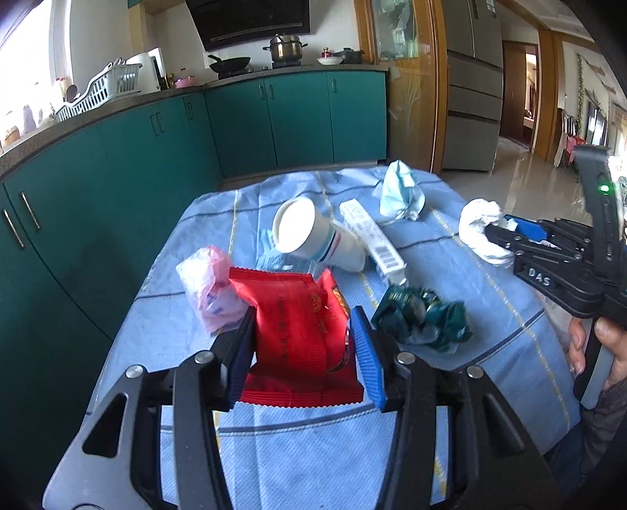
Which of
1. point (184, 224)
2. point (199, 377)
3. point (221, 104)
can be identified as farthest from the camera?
point (221, 104)

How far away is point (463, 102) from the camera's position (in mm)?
1230

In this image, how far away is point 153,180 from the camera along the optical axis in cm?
78.3

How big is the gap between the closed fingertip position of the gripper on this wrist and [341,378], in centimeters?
4.2

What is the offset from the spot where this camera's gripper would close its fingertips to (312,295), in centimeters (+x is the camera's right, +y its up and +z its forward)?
(0.5, 1.2, -0.2)

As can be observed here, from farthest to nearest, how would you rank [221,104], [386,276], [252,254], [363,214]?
1. [221,104]
2. [252,254]
3. [363,214]
4. [386,276]

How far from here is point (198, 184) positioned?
121.3 cm

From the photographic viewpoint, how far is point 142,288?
0.274 m

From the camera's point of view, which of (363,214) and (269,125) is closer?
(363,214)

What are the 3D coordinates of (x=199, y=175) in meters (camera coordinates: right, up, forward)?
(-0.597, 0.438, 1.240)

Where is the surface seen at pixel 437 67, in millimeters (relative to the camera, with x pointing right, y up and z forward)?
(652, 903, 777)

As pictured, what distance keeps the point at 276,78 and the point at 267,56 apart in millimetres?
509

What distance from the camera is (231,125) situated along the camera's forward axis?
1454 mm

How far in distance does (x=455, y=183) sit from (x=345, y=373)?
1.856 metres

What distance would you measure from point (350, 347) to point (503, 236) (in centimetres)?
18.2

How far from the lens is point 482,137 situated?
1.397 metres

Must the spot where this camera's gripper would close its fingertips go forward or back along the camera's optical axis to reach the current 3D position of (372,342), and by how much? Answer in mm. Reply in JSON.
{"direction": "back", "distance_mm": 45}

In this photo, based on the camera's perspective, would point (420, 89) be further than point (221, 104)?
No

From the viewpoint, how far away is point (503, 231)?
0.165 m

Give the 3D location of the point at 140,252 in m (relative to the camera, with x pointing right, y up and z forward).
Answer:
(-0.554, -0.002, 0.679)

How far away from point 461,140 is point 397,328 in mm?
1947

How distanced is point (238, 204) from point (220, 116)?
1.395m

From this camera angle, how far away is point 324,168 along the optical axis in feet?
5.628

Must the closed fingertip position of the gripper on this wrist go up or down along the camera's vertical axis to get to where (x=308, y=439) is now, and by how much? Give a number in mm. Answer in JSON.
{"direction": "down", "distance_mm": 102}

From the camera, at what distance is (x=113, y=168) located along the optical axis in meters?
0.535

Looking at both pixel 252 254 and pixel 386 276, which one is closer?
pixel 386 276

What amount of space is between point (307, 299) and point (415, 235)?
23.6 centimetres
